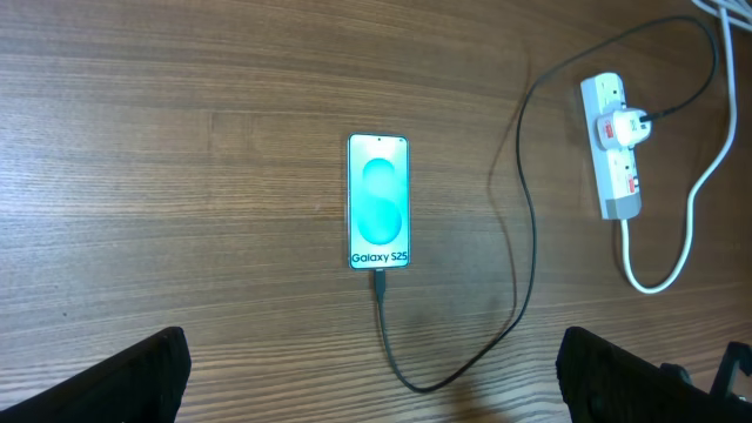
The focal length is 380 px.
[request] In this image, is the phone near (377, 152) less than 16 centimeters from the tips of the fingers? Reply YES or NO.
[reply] NO
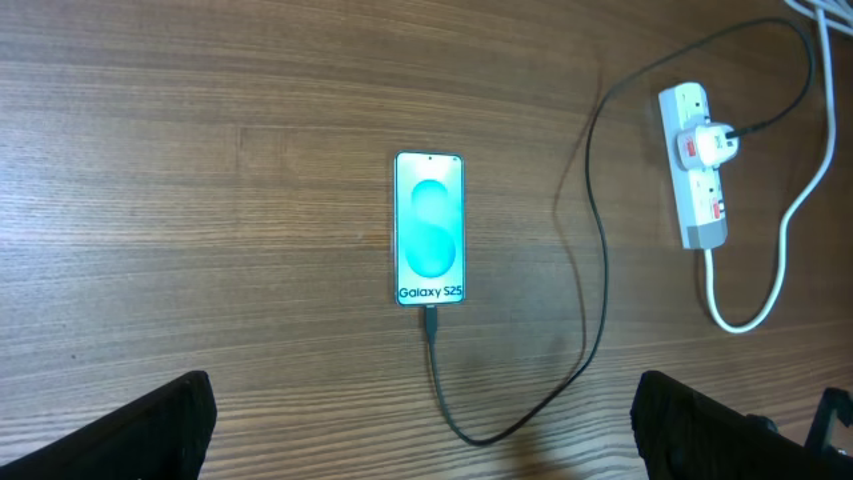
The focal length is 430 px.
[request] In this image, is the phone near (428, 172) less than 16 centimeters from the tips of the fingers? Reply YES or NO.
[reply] NO
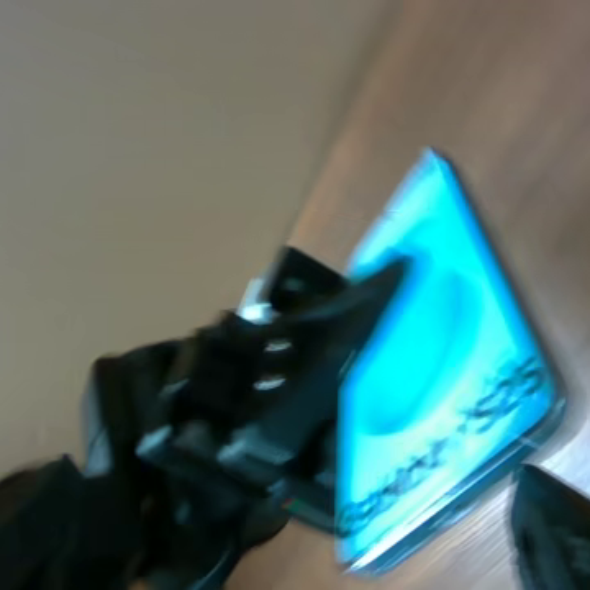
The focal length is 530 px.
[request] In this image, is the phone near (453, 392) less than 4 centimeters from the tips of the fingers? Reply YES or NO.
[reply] NO
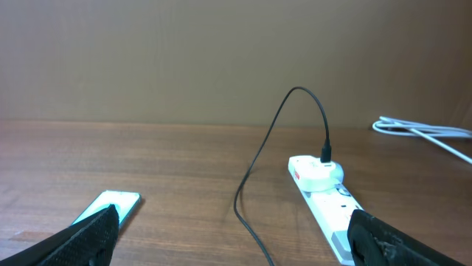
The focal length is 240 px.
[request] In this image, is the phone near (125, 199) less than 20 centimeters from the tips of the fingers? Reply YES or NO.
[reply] NO
